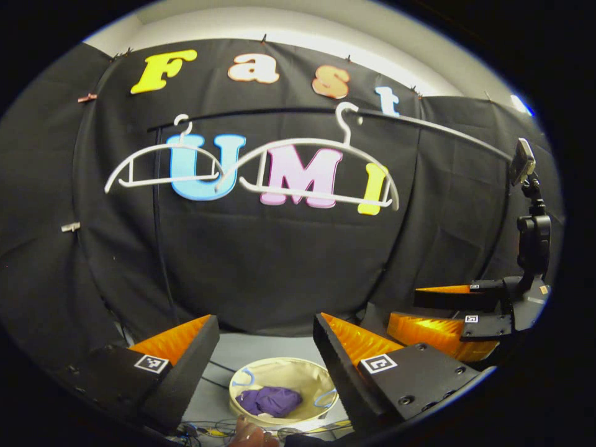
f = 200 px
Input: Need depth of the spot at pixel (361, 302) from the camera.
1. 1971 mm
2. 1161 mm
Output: 2.
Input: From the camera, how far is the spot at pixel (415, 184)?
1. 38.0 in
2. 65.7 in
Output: 1.
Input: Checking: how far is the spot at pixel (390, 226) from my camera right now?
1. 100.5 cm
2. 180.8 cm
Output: 1.
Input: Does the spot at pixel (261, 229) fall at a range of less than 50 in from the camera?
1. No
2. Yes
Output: 2.
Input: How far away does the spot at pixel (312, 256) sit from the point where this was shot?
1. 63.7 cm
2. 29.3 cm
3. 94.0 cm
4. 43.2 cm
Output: 3.
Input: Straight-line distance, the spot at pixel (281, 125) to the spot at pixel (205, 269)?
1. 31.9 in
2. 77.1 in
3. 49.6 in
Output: 1.
